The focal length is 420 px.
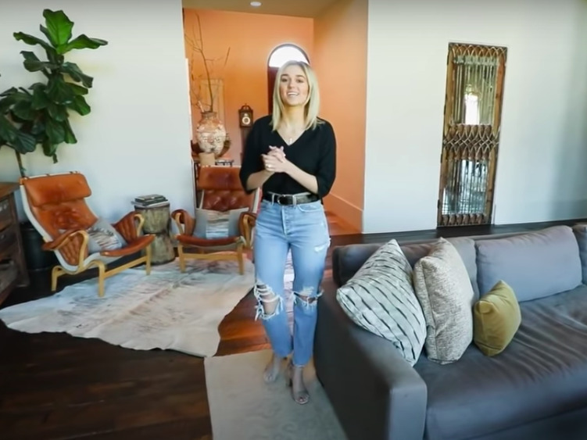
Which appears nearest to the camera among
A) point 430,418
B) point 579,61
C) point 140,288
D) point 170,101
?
point 430,418

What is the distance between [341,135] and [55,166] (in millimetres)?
3397

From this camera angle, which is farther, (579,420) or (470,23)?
(470,23)

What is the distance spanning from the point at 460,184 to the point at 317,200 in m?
3.90

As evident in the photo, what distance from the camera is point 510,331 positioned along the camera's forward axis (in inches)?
66.6

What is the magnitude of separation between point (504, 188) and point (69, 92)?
4918 mm

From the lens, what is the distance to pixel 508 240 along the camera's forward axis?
7.17ft

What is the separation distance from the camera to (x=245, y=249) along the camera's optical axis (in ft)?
13.8

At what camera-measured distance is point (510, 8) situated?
187 inches

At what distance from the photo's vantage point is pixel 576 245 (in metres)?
2.28

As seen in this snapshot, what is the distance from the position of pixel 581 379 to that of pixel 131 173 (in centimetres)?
400

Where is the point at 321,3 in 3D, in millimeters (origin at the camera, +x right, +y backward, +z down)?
(358, -5333, -2745)

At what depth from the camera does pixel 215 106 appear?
7692 mm

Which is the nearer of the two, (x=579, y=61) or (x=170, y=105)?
(x=170, y=105)

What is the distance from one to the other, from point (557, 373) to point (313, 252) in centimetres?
105

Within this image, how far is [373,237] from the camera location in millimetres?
4870

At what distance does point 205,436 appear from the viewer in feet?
6.07

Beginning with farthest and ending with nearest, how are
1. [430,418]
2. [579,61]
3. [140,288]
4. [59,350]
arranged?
[579,61], [140,288], [59,350], [430,418]

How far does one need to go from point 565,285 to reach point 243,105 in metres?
6.73

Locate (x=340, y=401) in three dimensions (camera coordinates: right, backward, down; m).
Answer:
(0.20, -1.81, 0.78)

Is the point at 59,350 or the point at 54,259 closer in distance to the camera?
the point at 59,350

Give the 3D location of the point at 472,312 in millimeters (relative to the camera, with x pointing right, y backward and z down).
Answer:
(744, -1733, 383)

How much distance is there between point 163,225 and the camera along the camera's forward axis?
401 centimetres
